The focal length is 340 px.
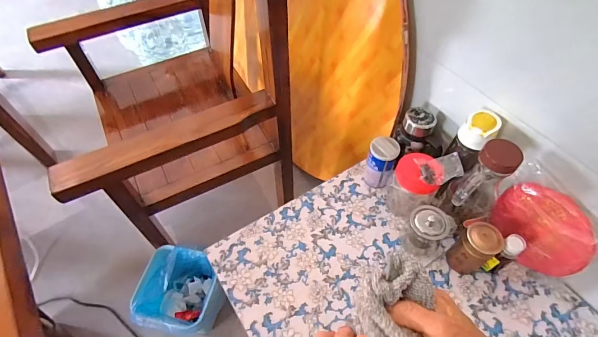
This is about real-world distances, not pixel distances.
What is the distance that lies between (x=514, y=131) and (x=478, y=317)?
36.5cm

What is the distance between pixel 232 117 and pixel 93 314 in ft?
2.770

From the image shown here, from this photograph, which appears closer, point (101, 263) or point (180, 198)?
point (180, 198)

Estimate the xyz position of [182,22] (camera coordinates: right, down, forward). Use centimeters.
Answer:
(-59.9, -74.9, 174.9)

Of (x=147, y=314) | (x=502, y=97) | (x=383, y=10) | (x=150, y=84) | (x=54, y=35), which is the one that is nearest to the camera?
(x=502, y=97)

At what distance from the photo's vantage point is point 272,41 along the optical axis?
2.423ft

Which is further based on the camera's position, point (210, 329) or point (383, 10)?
point (210, 329)

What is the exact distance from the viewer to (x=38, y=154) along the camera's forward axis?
140.1 cm

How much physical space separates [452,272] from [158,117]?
3.332 feet

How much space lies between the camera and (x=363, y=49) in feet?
2.763

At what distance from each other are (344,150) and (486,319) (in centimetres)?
60.8

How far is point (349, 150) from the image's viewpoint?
1.090 meters

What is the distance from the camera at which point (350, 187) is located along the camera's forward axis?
33.18 inches

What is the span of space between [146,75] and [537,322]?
1394mm

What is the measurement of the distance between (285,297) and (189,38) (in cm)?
151.9

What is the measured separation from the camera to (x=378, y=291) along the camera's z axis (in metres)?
0.294

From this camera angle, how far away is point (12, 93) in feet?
6.572

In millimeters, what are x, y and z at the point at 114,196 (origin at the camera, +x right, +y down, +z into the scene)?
(-454, 68, 838)

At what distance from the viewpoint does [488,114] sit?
645 mm

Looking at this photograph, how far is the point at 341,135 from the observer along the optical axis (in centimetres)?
109.4

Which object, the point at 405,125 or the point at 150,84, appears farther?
the point at 150,84

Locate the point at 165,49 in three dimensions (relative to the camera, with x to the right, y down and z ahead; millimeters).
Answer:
(-642, -569, 1638)

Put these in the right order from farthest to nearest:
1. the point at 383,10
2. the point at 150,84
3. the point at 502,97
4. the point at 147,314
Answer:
the point at 150,84 > the point at 147,314 > the point at 383,10 > the point at 502,97
